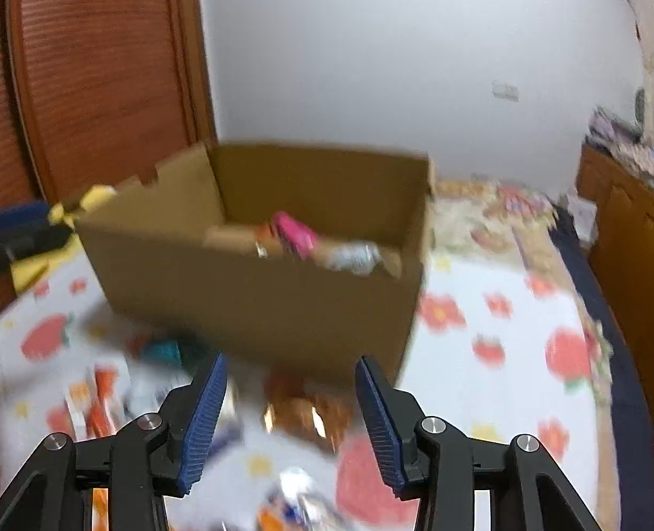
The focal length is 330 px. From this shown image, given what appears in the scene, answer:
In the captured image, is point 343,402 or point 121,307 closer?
point 343,402

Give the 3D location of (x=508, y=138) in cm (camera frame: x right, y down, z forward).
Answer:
(115.5, -78.7, 174.3)

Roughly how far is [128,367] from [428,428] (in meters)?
0.280

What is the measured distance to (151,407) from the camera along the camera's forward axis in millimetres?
222

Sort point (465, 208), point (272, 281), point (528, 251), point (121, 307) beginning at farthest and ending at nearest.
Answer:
point (465, 208)
point (528, 251)
point (121, 307)
point (272, 281)

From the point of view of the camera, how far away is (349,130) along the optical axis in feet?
6.641

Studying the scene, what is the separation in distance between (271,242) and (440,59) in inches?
73.30

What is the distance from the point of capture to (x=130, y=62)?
0.809 metres

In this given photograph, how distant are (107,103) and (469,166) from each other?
197.8cm

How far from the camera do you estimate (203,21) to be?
1.742 meters

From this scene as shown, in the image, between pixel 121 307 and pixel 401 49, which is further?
pixel 401 49

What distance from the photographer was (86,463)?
0.176 feet

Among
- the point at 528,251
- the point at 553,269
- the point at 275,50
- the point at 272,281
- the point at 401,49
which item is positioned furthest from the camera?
the point at 275,50

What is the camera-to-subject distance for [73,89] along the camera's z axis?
63.4 centimetres

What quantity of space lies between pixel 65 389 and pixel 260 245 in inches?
10.35

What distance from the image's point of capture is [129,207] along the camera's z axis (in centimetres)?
30.9

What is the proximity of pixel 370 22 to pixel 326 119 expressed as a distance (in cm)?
71.4

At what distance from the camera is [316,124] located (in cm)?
205.6

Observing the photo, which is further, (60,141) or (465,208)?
(465,208)

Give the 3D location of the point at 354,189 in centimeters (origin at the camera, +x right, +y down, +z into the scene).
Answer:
(3.5, -9.2, 39.6)

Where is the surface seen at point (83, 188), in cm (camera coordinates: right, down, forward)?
(-70.6, -23.6, 76.0)

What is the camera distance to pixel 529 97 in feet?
5.079

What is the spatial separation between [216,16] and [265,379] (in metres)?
2.417
